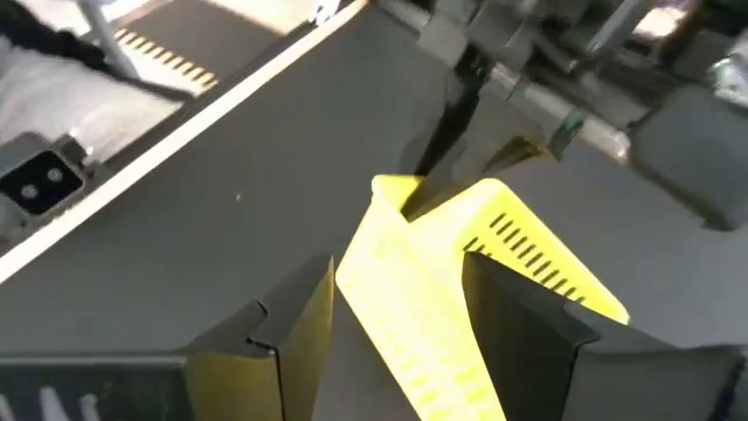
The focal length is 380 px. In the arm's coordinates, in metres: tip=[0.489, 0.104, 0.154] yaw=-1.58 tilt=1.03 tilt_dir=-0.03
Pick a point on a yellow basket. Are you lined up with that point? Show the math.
Yellow basket: at (401, 264)
Going straight down, the gripper lands at: (380, 399)
Gap right in the image ≈ 0.003 m
Gap up in the image ≈ 0.027 m
Image right, in the arm's axes = (cos(yaw), sin(yaw)) = (cos(-1.58), sin(-1.58)) = (-0.009, -1.000)
Image up, in the arm's axes = (-sin(yaw), cos(yaw)) = (1.000, -0.009)
Move = gap right × image right + gap up × image up = 0.003 × (-0.009, -1.000) + 0.027 × (1.000, -0.009) = (0.027, -0.003) m
Goal = tip + move = (0.489, 0.104) + (0.027, -0.003) = (0.516, 0.101) m
Distance to move = √(0.027² + (-0.003)²) = 0.027 m
Lined up (within 0.02 m)? 0.027 ≥ 0.02, so no
